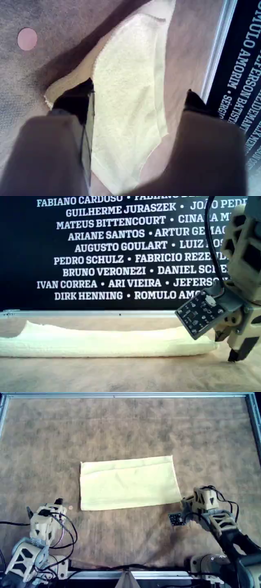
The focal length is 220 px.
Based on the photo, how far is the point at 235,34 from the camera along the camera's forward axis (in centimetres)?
55.2

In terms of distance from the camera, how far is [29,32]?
0.11m

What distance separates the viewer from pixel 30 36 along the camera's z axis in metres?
0.11

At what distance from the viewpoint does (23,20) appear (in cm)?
10.6

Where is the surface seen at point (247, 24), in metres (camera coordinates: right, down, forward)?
(0.305, -0.184, 0.517)

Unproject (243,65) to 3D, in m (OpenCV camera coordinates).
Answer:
(0.343, -0.101, 0.605)

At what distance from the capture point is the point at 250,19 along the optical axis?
0.50 metres

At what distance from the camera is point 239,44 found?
1.848ft

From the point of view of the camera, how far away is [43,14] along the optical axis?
0.11 meters

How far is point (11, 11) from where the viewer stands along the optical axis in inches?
3.89

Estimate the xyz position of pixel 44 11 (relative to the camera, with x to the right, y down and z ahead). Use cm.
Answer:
(-4.1, -4.7, 11.3)

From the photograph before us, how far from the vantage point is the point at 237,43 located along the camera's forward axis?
22.27 inches
